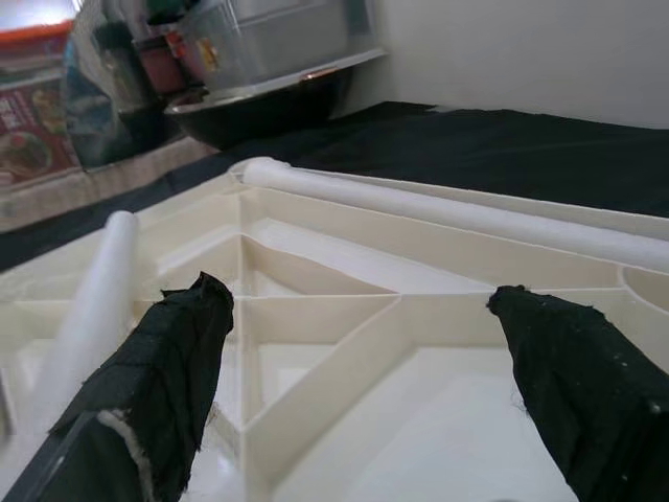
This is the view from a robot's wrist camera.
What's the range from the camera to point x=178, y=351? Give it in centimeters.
approx. 7.2 centimeters

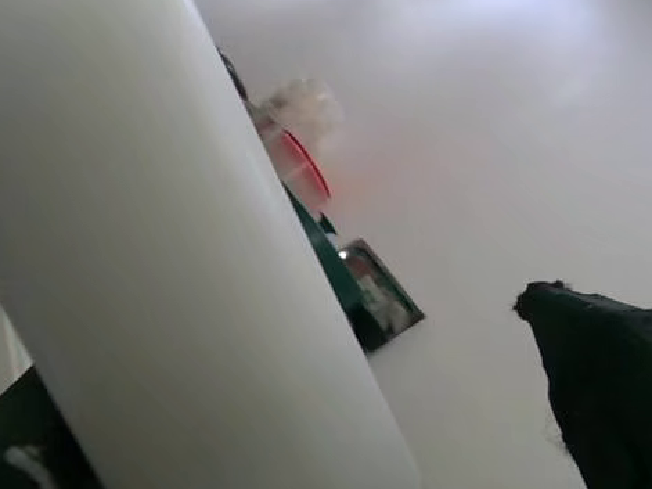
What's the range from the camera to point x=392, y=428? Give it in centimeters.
approx. 7.2 centimeters

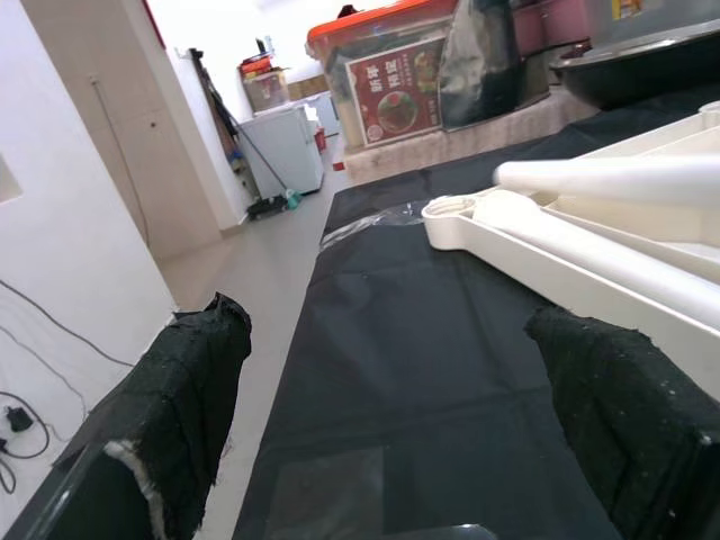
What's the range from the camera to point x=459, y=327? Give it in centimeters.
approx. 29.8 centimeters

